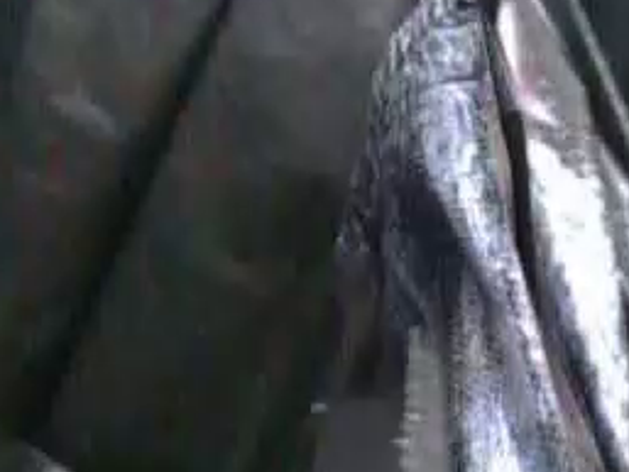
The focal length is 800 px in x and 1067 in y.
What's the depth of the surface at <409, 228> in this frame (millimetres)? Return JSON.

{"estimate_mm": 116}

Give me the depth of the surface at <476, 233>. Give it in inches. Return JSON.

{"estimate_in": 4.2}

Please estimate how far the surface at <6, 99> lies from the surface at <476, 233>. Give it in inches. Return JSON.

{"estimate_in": 4.9}

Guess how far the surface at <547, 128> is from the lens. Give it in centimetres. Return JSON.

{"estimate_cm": 11.7}

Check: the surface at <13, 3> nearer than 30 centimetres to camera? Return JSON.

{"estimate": true}

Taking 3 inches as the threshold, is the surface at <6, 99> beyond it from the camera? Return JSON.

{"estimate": true}

